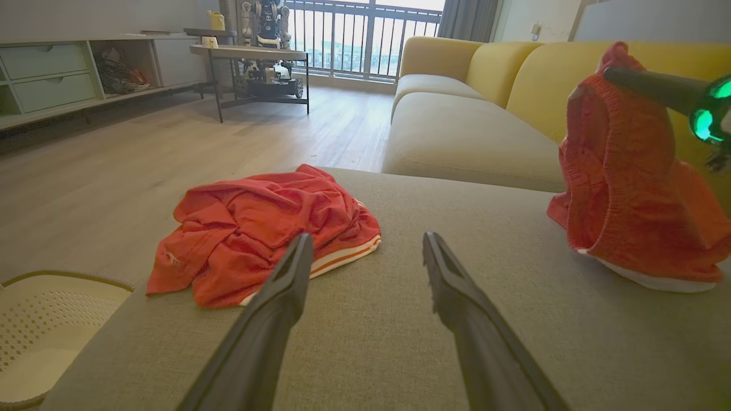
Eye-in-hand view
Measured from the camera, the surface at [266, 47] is 2.30 m away.
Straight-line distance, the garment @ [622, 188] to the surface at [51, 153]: 1.97 m.
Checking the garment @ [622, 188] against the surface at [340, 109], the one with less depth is the garment @ [622, 188].
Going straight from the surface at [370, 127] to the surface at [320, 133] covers 0.40 m.
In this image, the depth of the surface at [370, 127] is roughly 1.99 m.
